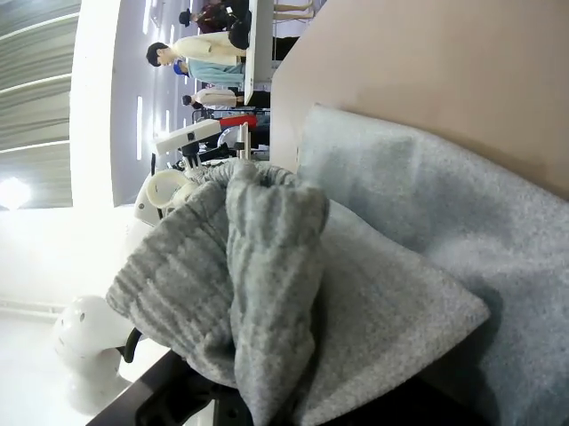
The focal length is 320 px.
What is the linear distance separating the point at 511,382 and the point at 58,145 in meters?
5.014

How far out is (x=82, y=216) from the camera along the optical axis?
3855mm

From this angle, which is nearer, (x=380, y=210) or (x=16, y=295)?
(x=380, y=210)

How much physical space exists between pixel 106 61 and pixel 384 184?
458.7 cm

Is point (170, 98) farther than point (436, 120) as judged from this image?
Yes

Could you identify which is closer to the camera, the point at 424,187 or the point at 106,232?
the point at 424,187

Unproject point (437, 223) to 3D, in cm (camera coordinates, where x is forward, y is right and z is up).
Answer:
(12.6, 6.5, -0.1)

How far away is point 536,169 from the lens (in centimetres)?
7.7

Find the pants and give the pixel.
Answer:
(268,294)

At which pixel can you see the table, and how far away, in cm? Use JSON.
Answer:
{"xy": [427, 62], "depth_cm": 13.0}

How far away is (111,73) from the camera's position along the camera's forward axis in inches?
137.70

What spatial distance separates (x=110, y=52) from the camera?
3.416 m

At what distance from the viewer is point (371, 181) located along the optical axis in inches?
6.88

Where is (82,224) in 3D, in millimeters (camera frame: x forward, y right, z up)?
(3879, -2827, -49)

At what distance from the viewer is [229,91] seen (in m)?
4.729

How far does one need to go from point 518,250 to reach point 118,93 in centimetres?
481.5

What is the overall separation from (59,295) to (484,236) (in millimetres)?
5382

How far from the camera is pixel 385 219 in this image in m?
0.162

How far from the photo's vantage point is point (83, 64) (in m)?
3.367
